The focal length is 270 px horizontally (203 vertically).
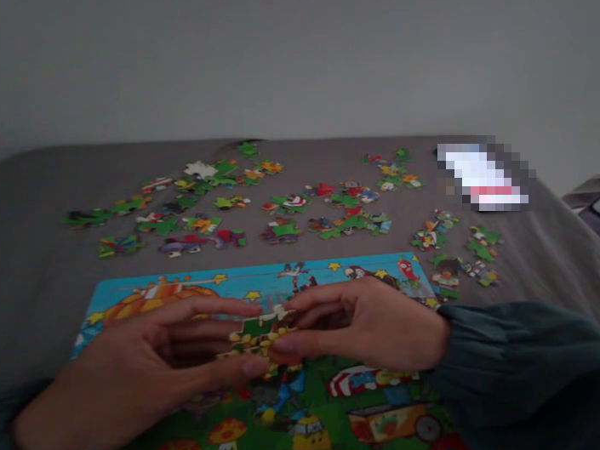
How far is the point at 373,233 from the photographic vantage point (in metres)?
0.302

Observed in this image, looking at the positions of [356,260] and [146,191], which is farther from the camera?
[146,191]

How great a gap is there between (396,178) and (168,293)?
31.8 centimetres

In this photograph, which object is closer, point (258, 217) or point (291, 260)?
point (291, 260)

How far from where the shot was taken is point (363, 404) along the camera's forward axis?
0.614ft

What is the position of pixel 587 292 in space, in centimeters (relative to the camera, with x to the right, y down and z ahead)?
(30.7, 9.6, 24.9)

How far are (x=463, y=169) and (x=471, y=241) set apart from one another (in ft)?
0.528

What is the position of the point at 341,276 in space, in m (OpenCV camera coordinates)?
(0.042, 0.069, 0.262)

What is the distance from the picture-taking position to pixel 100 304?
0.815 ft

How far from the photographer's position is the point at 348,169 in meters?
0.373

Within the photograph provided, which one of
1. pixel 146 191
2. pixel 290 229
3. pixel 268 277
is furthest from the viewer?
pixel 146 191

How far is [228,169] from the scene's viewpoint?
1.199 feet

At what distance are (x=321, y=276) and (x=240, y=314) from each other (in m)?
0.100

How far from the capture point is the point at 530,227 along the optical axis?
1.010ft

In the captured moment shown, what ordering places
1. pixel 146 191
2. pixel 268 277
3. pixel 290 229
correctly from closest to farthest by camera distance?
pixel 268 277, pixel 290 229, pixel 146 191

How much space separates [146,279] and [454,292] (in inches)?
11.54

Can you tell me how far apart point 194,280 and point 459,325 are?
222mm

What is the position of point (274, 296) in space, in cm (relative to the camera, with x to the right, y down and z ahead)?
(-2.2, 8.7, 25.0)

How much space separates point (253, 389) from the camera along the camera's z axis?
0.646 ft

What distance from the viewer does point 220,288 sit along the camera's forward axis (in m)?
0.255

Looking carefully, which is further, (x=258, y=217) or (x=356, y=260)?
(x=258, y=217)

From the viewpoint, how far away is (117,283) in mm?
263

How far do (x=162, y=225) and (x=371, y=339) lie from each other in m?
0.250
